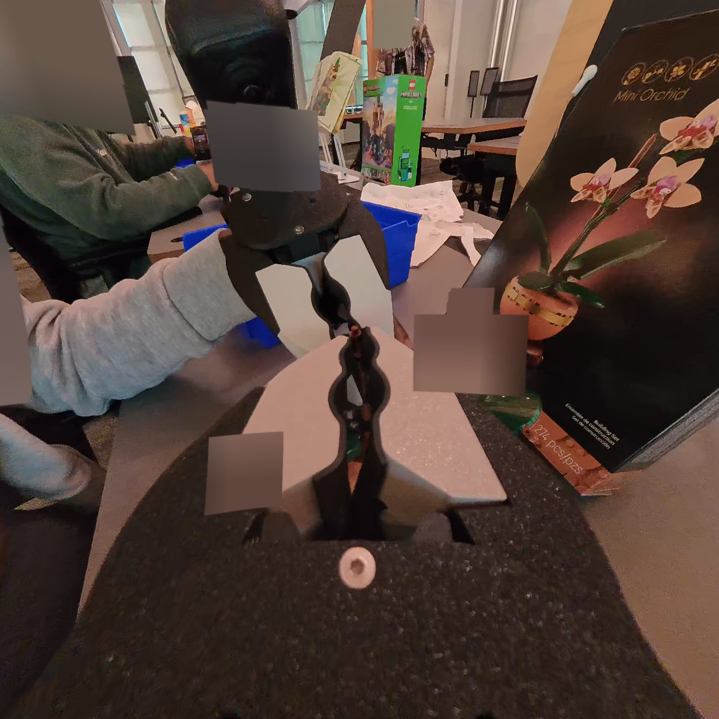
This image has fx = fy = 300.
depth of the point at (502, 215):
230.7cm
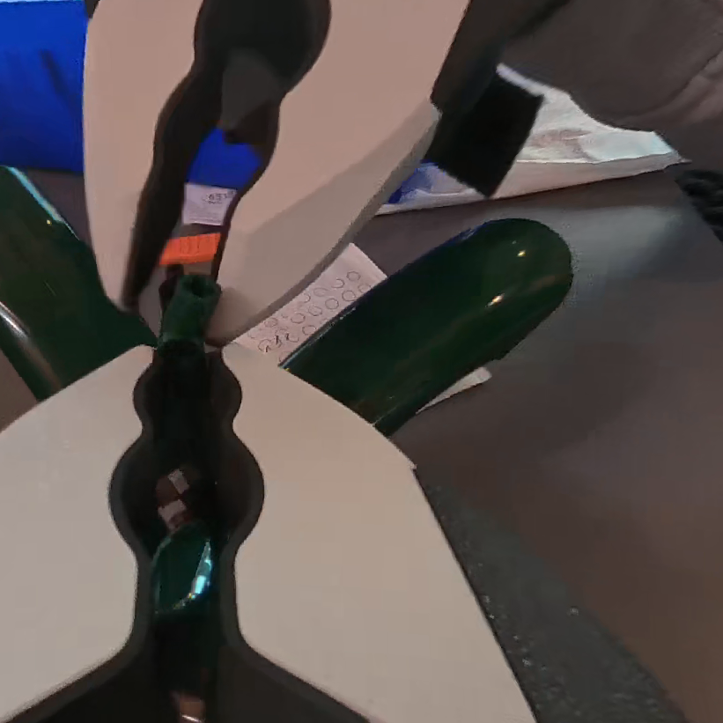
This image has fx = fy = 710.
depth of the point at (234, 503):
10.2cm
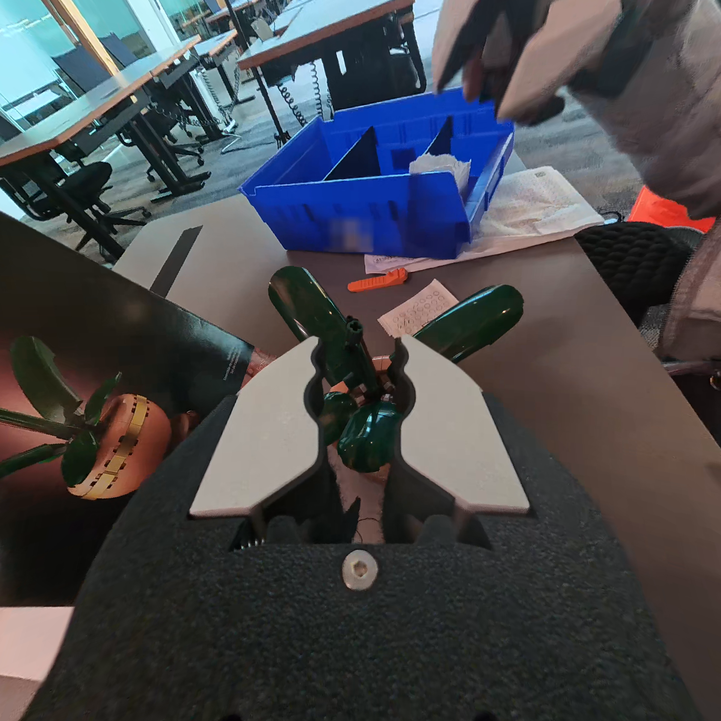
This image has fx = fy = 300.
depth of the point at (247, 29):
406.3cm
